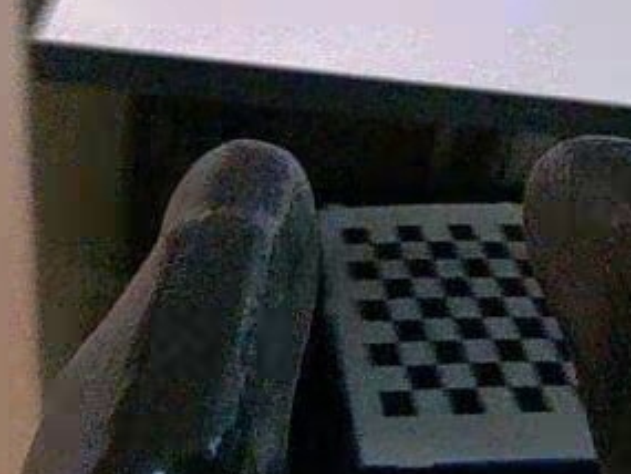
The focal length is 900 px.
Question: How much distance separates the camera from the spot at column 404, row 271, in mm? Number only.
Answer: 1000

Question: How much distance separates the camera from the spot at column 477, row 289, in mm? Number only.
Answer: 986

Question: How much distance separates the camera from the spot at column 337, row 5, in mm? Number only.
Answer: 364

